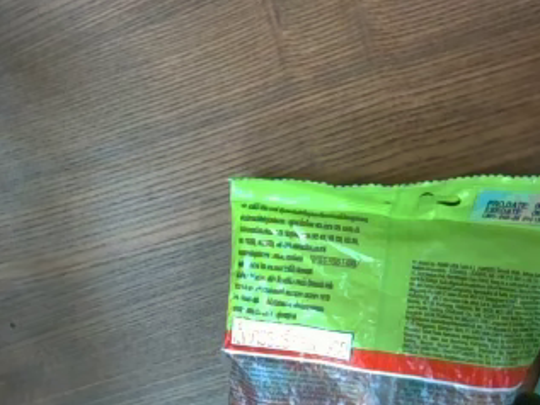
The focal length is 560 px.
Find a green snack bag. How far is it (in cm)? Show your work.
Position in the image: (401, 279)
Edge pixels: (226, 335), (531, 358)
Size in the image = √((531 − 226)² + (358 − 335)²) = 306 px
Actual size ≈ 12.2 cm
Depth = focal length × actual size / size in the image = 560 × 12.2 / 306 = 22.3 cm
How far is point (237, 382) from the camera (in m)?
0.239
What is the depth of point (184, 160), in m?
0.255
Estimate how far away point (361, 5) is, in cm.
23.6
